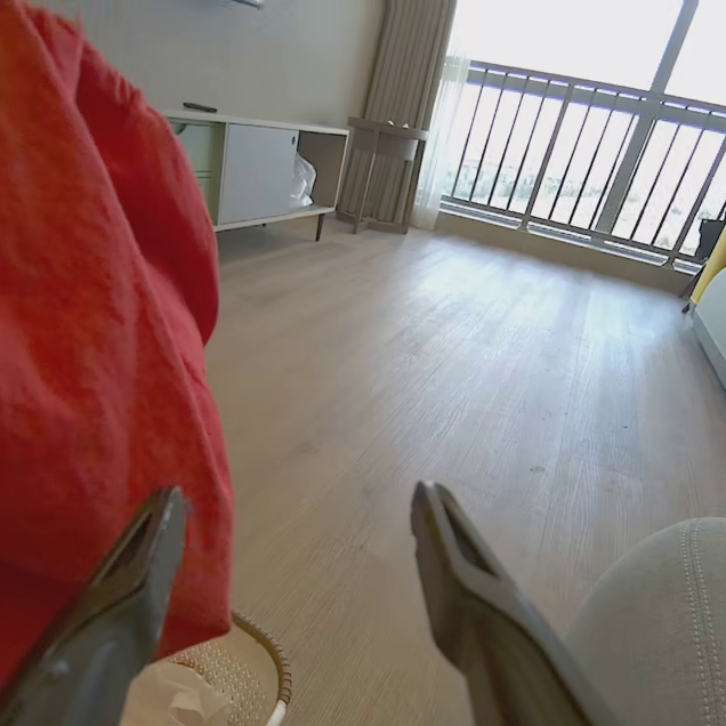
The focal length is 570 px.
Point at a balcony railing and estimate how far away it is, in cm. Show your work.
Position in the image: (599, 161)
Endpoints: (619, 249), (650, 92)
Span in the image = sqrt((650 - 619)^2 + (249 - 92)^2) = 160 px
Physical span: about 80.9 cm
Distance from the camera = focal length * physical span / span in the image = 570 * 80.9 / 160 = 288.2 cm
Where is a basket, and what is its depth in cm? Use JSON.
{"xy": [240, 660], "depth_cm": 51.7}
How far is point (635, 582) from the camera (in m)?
0.477
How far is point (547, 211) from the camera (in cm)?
329.5
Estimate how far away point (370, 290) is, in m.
2.107
